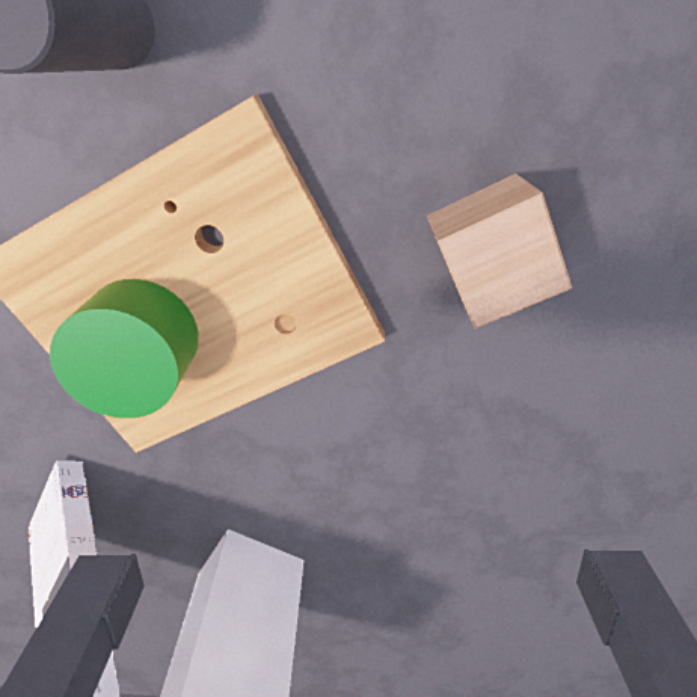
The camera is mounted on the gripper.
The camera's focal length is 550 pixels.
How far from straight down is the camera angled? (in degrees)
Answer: About 27°.
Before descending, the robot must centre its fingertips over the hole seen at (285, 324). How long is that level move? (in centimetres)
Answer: About 3.4 cm.
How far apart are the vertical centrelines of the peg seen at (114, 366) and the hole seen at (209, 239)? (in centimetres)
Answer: About 5.6 cm.
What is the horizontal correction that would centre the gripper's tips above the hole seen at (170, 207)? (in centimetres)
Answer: About 8.9 cm.
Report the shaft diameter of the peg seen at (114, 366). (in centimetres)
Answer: About 5.1 cm.
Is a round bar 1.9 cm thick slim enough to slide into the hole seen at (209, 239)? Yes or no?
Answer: No.
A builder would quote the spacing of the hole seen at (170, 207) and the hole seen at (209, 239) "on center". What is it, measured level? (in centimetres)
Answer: About 2.0 cm.
